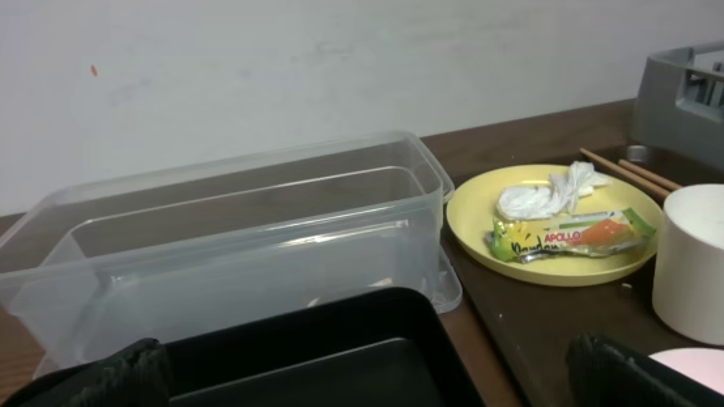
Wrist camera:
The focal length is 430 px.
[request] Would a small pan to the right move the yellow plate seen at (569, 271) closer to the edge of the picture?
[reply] no
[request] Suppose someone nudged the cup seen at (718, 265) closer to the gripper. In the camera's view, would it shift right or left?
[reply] left
